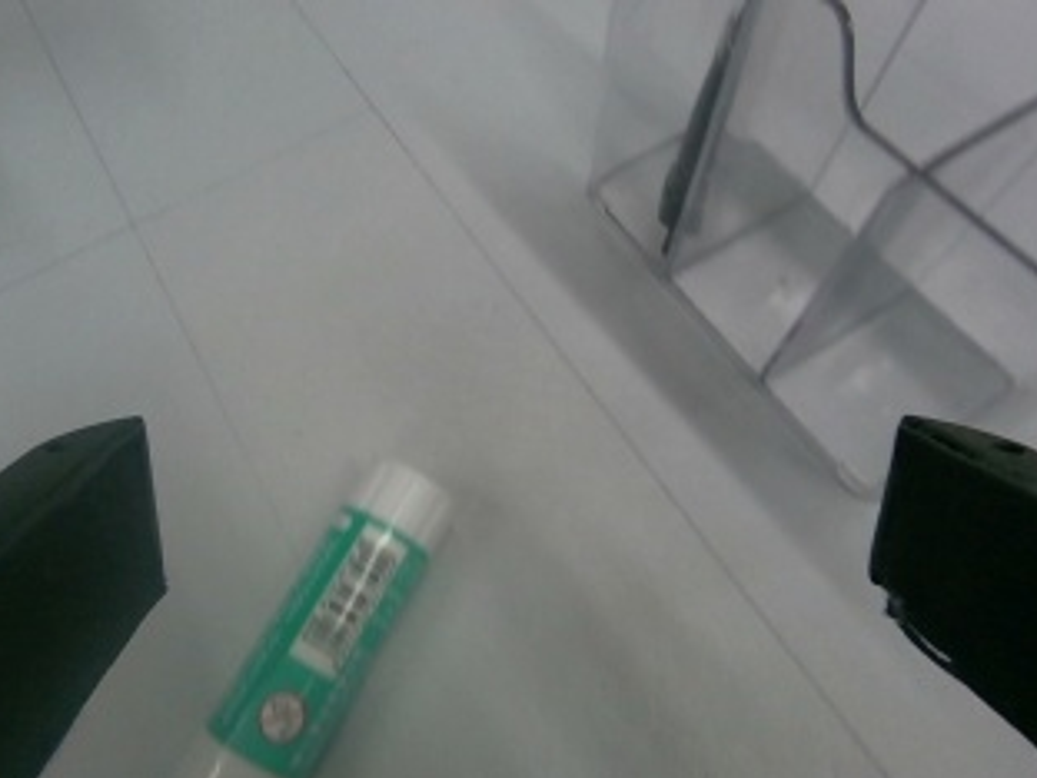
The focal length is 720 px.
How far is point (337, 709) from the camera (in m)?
0.157
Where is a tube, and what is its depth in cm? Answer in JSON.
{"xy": [327, 620], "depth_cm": 15.7}
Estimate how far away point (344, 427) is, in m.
0.204
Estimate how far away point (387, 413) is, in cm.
20.4
